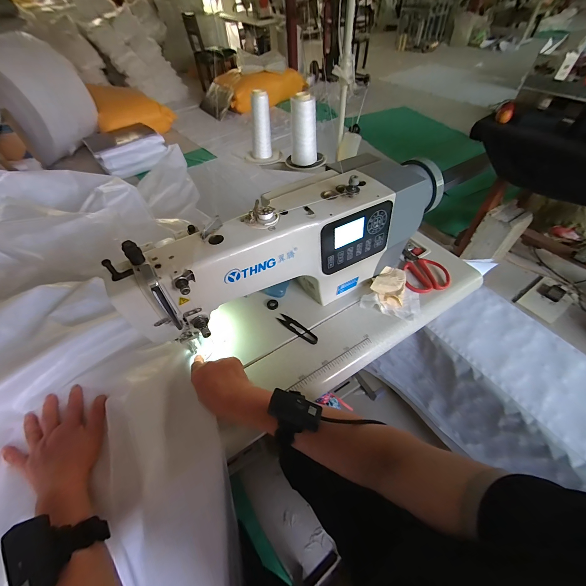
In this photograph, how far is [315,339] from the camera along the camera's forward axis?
20.85 inches

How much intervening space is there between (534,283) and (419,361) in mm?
1220

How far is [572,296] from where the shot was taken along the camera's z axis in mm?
1431

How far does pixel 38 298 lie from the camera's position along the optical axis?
609 mm

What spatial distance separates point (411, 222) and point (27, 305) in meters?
0.849

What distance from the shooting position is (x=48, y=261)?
96.8 centimetres

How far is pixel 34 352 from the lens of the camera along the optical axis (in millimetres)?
487

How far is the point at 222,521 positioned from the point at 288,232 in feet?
1.436

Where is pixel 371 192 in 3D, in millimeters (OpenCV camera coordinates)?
(135, -174, 459)

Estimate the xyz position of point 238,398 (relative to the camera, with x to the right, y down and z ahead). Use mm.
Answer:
(-84, 163, 412)

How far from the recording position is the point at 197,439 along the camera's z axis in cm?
41.7

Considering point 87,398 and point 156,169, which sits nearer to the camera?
point 87,398

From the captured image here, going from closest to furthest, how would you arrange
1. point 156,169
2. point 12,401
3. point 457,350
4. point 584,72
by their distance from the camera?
point 12,401 → point 457,350 → point 584,72 → point 156,169

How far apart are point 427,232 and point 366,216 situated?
1619mm

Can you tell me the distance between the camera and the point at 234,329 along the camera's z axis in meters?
0.563

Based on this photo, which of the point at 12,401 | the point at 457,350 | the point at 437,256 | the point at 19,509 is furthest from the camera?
the point at 457,350

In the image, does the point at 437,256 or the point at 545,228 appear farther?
the point at 545,228

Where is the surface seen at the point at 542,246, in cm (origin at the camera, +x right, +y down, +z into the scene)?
(144.3, -26.9, 153.8)

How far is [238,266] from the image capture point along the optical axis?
0.388 m

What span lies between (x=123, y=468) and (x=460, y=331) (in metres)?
0.831

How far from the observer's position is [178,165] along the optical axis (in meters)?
1.749

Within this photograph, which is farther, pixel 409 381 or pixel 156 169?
pixel 156 169

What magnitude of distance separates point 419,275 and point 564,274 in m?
1.521
